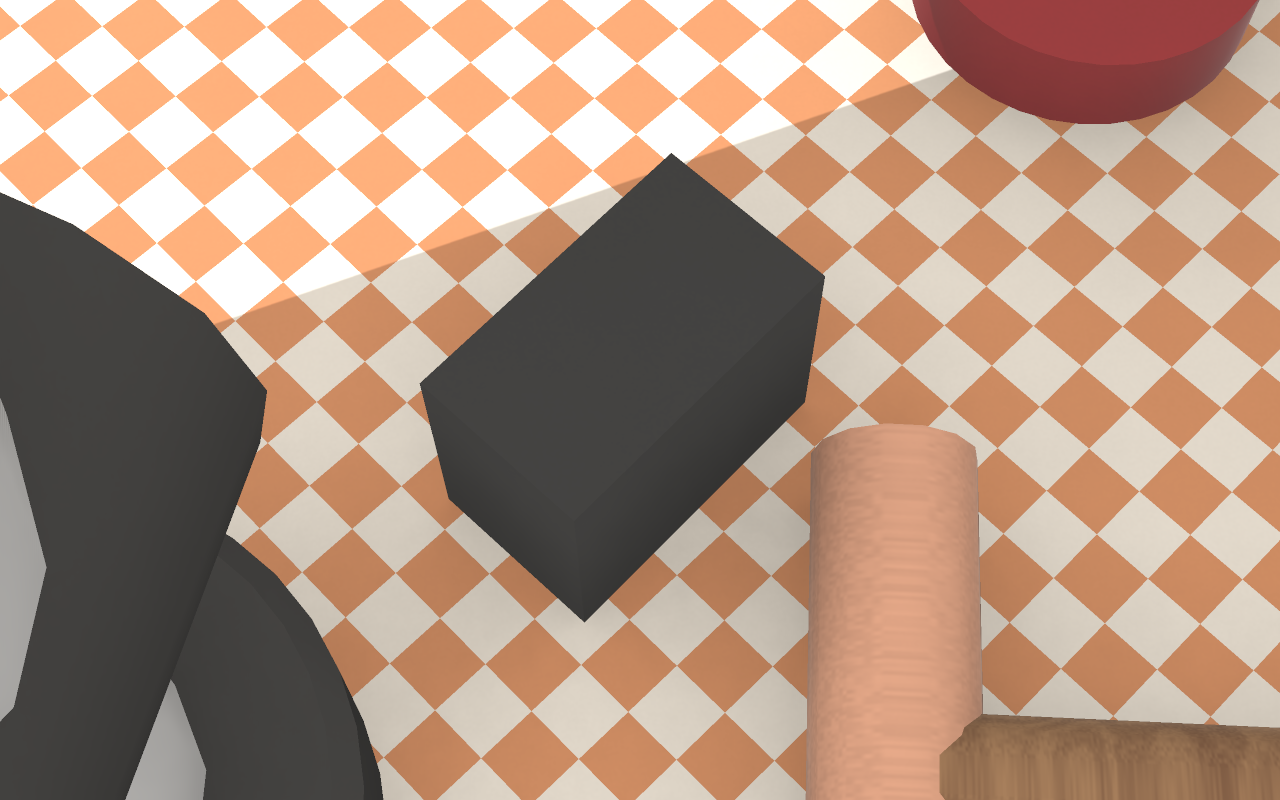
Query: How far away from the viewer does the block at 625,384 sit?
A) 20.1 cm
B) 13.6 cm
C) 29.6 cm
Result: C)
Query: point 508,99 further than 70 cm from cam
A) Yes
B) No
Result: B)
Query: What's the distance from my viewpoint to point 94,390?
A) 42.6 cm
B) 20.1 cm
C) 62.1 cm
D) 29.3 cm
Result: B)
